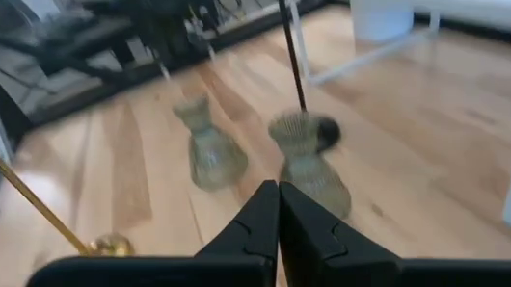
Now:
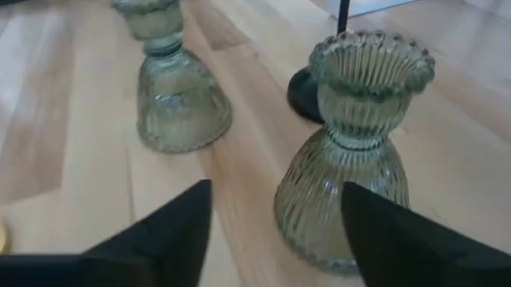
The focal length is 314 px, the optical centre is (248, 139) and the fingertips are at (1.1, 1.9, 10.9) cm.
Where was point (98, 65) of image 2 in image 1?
[158, 141]
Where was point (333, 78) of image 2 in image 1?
[278, 136]
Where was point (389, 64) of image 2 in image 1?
[298, 123]
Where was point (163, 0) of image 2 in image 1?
[200, 106]
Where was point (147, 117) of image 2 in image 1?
[197, 170]
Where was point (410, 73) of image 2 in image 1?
[309, 128]
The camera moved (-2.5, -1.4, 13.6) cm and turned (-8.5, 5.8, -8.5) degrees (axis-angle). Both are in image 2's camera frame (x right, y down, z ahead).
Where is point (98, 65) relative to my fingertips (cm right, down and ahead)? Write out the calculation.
Same point in image 1: (158, 141)
Lens distortion: small, but the shift is too small to rely on once the turn is undone
Estimated depth ≈ 30.1 cm
Right of the camera = (x - centre x) * depth / focal length = (98 - 248) * 30.1 / 314 = -14.4 cm
Down from the camera = (y - centre y) * depth / focal length = (65 - 139) * 30.1 / 314 = -7.1 cm
From the fingertips = (right, down, depth) - fingertips = (-14.4, -7.1, 30.1) - (1.1, 1.9, 10.9) = (-15.5, -9.0, 19.2) cm
Between the fingers? no
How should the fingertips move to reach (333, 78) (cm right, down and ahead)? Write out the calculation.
Same point in image 1: (278, 136)
Lens distortion: small
Without the rotation = (278, 136) rotated by (8.5, -5.8, 8.5) degrees = (250, 91)
Disparity in x = 250 - 333 = -83 px
Pixels from centre = 250 - 248 = 2 px
Depth = (focal length * move right - pixels from centre * move ahead) / disparity = (314 * (-2.5) - 2 * 13.6) / (-83) = (-785 - 27.2) / (-83) = -812.2 / (-83) = 9.8 cm
Right of the camera = (x - centre x) * depth / focal length = (333 - 248) * 9.8 / 314 = 2.7 cm
Down from the camera = (y - centre y) * depth / focal length = (78 - 139) * 9.8 / 314 = -1.9 cm
From the fingertips = (right, down, depth) - fingertips = (2.7, -1.9, 9.8) - (1.1, 1.9, 10.9) = (1.6, -3.8, -1.1) cm
Between the fingers? no
